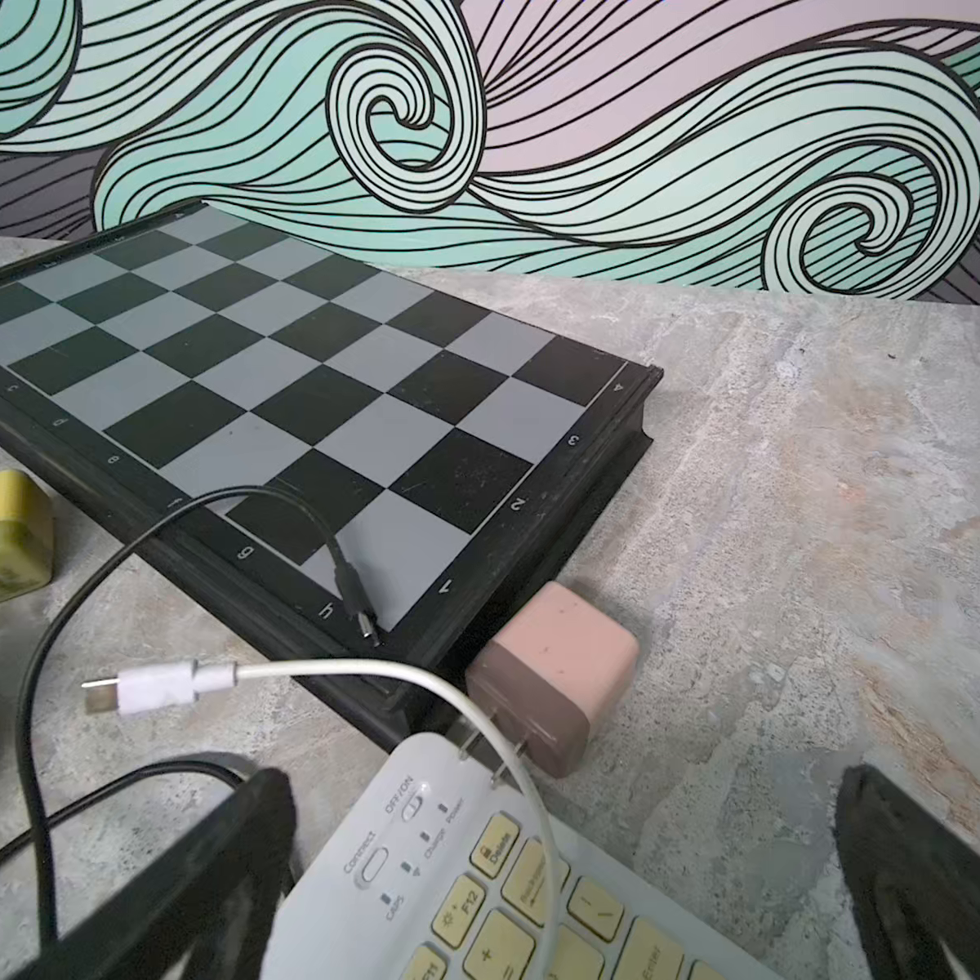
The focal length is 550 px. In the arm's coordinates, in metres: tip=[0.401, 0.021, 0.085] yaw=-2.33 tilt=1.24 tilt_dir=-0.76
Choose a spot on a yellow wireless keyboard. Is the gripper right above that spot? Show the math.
Yellow wireless keyboard: pixel (416, 900)
Where the gripper would land: (552, 897)
Error right in the image ≈ -0.037 m
Error up in the image ≈ 0.000 m
Image right, in the arm's axes = (cos(yaw), sin(yaw)) = (cos(-2.33), sin(-2.33)) = (-0.688, -0.725)
Image up, in the arm's axes = (-sin(yaw), cos(yaw)) = (0.725, -0.688)
Move = error right × image right + error up × image up = -0.037 × (-0.688, -0.725) + 0.000 × (0.725, -0.688) = (0.025, 0.027) m
New position = tip + move = (0.401, 0.021) + (0.025, 0.027) = (0.426, 0.048) m
Length of the move = √(0.025² + 0.027²) = 0.037 m
Lined up (within 0.02 m)? 0.037 ≥ 0.02, so no
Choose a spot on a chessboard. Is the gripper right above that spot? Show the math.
Chessboard: pixel (188, 355)
Where the gripper would land: (552, 897)
Error right in the image ≈ -0.173 m
Error up in the image ≈ 0.188 m
Image right, in the arm's axes = (cos(yaw), sin(yaw)) = (cos(-2.33), sin(-2.33)) = (-0.688, -0.725)
Image up, in the arm's axes = (-sin(yaw), cos(yaw)) = (0.725, -0.688)
Move = error right × image right + error up × image up = -0.173 × (-0.688, -0.725) + 0.188 × (0.725, -0.688) = (0.255, -0.004) m
New position = tip + move = (0.401, 0.021) + (0.255, -0.004) = (0.656, 0.017) m
Length of the move = √(0.255² + (-0.004)²) = 0.255 m
Lined up (within 0.02 m)? 0.255 ≥ 0.02, so no
